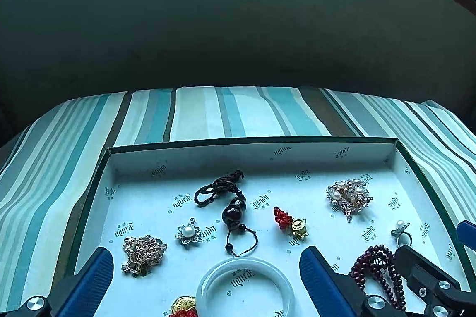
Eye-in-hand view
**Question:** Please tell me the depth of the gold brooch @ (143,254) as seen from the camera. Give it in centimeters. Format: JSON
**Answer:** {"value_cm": 18.9}

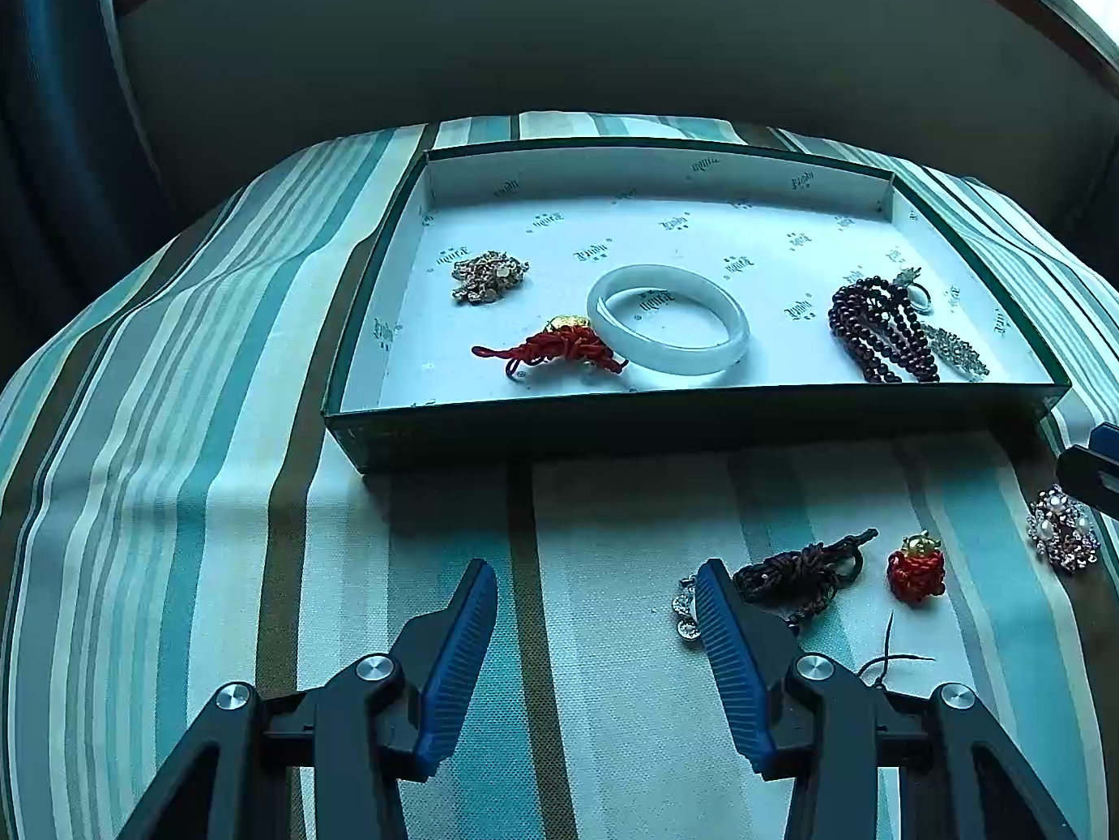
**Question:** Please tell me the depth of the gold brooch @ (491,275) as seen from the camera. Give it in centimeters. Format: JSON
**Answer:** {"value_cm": 21.7}

